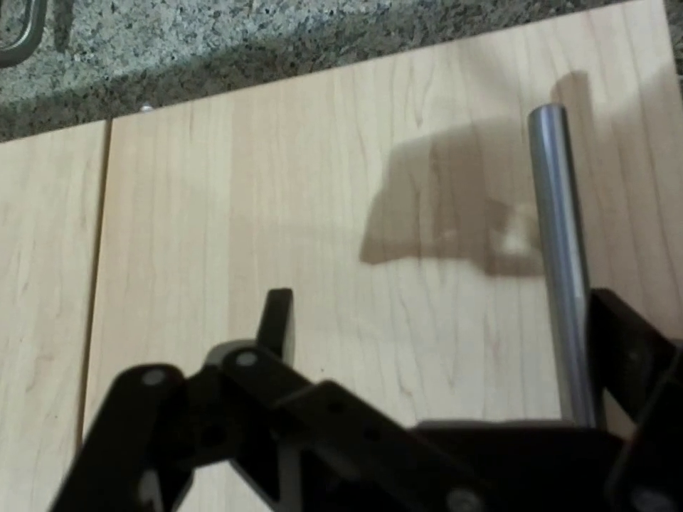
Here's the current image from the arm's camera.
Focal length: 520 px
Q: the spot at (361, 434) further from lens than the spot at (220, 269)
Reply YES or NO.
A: NO
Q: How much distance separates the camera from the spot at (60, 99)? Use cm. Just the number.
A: 72.6
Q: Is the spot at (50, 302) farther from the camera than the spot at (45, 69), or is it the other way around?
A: spot at (45, 69)
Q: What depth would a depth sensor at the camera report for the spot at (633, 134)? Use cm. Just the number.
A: 18.2
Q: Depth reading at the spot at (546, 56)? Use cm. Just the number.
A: 20.0
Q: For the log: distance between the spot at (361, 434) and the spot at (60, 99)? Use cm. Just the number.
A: 79.2
